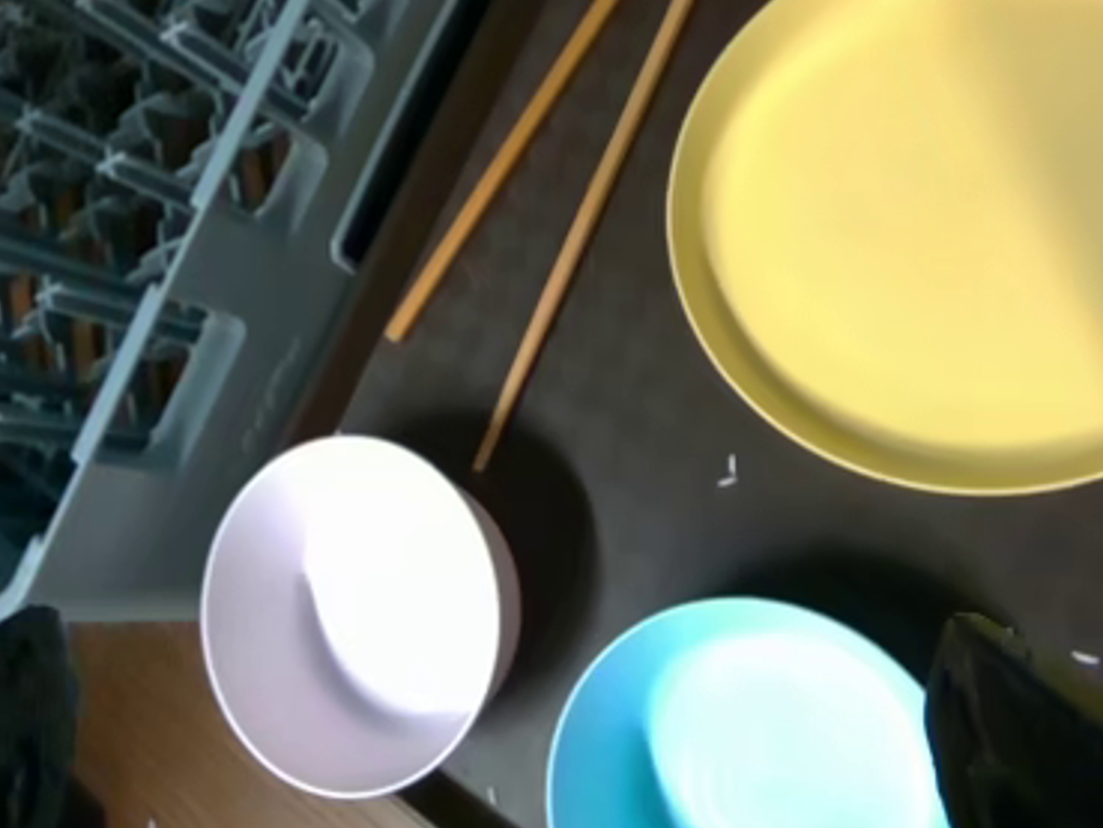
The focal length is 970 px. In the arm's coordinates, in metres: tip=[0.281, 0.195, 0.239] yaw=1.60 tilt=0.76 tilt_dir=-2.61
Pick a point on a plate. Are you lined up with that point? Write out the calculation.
Plate: pixel (1008, 180)
Going straight down, the gripper lands at: (798, 608)
Offset right in the picture ≈ 0.069 m
Offset up in the picture ≈ 0.133 m
Picture right, in the arm's axes = (cos(yaw), sin(yaw)) = (cos(1.60), sin(1.60)) = (-0.029, 1.000)
Picture up, in the arm's axes = (-sin(yaw), cos(yaw)) = (-1.000, -0.029)
Move = offset right * picture right + offset up * picture up = 0.069 * (-0.029, 1.000) + 0.133 * (-1.000, -0.029) = (-0.135, 0.065) m
New position = tip + move = (0.281, 0.195) + (-0.135, 0.065) = (0.146, 0.260) m
Length of the move = sqrt((-0.135)^2 + 0.065^2) = 0.150 m
Lined up (within 0.02 m)? 0.150 >= 0.02, so no
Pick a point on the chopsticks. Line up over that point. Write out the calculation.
Chopsticks: pixel (611, 153)
Going straight down, the gripper lands at: (798, 608)
Offset right in the picture ≈ -0.061 m
Offset up in the picture ≈ 0.163 m
Picture right, in the arm's axes = (cos(yaw), sin(yaw)) = (cos(1.60), sin(1.60)) = (-0.029, 1.000)
Picture up, in the arm's axes = (-sin(yaw), cos(yaw)) = (-1.000, -0.029)
Move = offset right * picture right + offset up * picture up = -0.061 * (-0.029, 1.000) + 0.163 * (-1.000, -0.029) = (-0.161, -0.066) m
New position = tip + move = (0.281, 0.195) + (-0.161, -0.066) = (0.120, 0.129) m
Length of the move = sqrt((-0.161)^2 + (-0.066)^2) = 0.174 m
Lined up before the move (within 0.02 m)? 0.174 >= 0.02, so no
